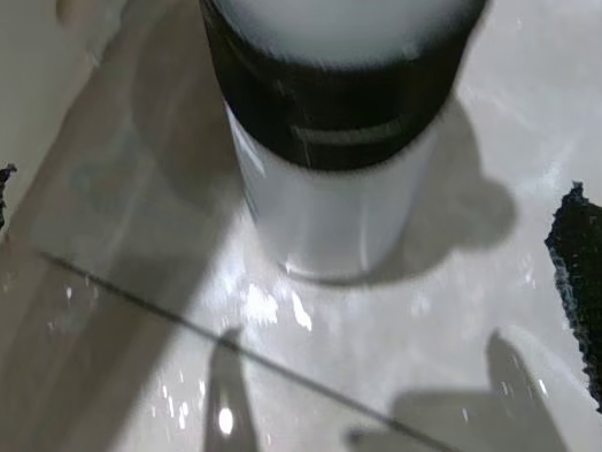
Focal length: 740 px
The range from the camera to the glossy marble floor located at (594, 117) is 12.8 in.
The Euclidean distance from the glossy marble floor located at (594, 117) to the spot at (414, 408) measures 5.6 in.
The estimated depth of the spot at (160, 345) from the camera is 11.9 in.
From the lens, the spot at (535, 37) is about 13.2 in away.
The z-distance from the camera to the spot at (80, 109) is 13.0 in.
